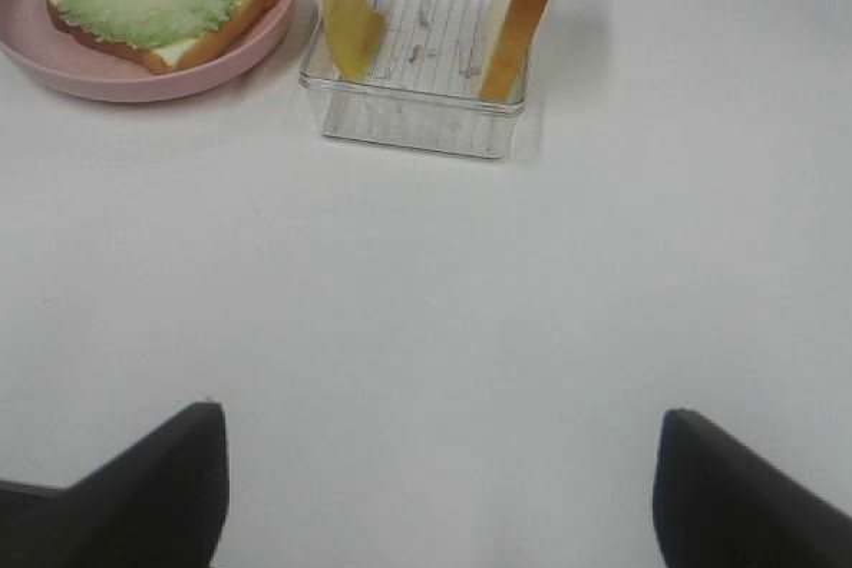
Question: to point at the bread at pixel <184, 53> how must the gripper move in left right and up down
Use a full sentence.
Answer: For the TCP to aim directly at the bread at pixel <184, 53>, the required in-plane correction is 15.8cm left and 3.9cm up.

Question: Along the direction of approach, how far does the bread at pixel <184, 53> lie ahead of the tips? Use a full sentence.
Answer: Looking down the gripper's axis, the fingertips are behind the bread at pixel <184, 53> by 37.4cm.

